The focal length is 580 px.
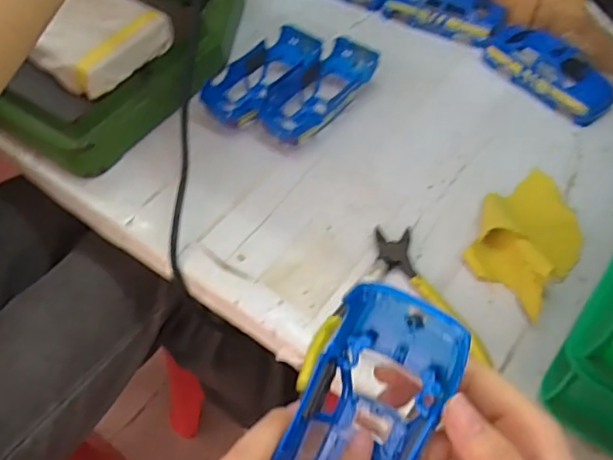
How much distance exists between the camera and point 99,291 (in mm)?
535

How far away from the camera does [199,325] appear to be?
631 mm

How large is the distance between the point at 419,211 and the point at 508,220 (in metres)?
0.070

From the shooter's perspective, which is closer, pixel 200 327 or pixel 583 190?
pixel 583 190

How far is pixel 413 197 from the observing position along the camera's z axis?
0.490m

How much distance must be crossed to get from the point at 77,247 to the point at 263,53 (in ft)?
0.899

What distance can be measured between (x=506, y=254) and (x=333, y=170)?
163mm

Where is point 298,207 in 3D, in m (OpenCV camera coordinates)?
(-0.007, -0.019, 0.489)

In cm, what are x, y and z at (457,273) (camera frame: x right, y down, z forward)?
(11.7, 3.4, 44.4)

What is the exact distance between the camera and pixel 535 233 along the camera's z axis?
445mm

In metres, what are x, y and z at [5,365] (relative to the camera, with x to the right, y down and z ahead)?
(-0.259, 0.117, 0.495)

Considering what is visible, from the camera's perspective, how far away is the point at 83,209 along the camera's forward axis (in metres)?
0.507

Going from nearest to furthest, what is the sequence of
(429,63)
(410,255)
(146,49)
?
(410,255) < (146,49) < (429,63)

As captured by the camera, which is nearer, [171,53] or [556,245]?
[556,245]

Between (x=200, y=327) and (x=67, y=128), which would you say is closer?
(x=67, y=128)

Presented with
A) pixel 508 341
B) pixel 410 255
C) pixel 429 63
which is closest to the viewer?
pixel 508 341

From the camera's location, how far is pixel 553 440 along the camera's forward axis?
223 millimetres

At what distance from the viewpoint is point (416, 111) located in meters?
0.549

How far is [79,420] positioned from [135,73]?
32.5 centimetres

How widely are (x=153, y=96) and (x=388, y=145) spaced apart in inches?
8.82

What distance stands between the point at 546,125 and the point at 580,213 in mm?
103

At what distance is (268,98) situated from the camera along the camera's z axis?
0.522 metres

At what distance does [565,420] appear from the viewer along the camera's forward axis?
373 millimetres
